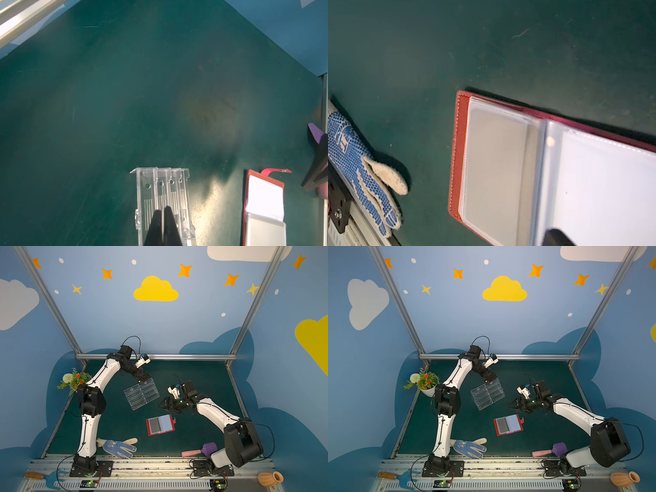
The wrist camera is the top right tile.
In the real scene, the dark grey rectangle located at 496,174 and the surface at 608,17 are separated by 5 inches, point to point.
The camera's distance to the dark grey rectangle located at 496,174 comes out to 9 inches.
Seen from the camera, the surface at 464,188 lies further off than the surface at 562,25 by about 2 inches.
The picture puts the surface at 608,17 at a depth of 7 inches.
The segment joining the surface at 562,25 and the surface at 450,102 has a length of 4 inches.
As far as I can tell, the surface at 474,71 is 9 inches from the camera.
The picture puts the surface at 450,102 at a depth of 10 inches.
